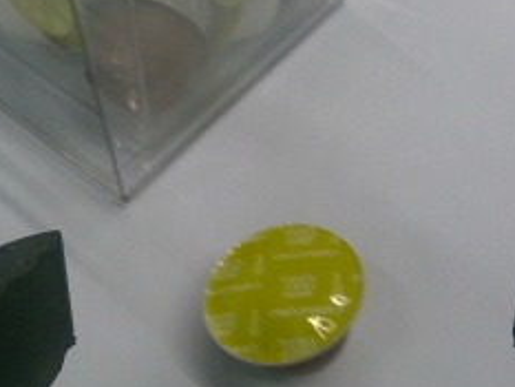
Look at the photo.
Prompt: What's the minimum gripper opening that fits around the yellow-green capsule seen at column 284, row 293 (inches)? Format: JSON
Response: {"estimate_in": 2.0}

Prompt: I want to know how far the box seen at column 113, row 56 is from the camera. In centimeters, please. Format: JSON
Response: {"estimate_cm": 14.6}

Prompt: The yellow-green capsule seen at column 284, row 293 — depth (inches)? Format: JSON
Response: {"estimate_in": 6.1}

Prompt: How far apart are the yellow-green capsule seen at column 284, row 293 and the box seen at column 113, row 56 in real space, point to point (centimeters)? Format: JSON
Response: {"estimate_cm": 9.1}

